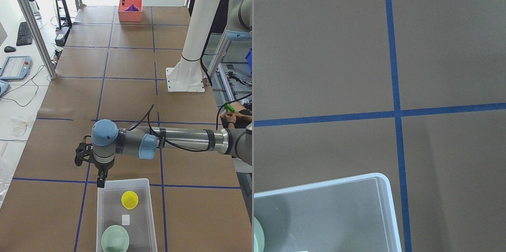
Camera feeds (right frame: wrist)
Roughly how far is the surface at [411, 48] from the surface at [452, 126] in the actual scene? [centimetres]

About 13.7cm.

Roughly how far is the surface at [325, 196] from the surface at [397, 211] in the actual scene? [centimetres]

About 11.0cm.

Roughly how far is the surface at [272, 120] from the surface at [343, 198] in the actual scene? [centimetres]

About 16.3cm.

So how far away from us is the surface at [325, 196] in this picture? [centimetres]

About 36.5cm.

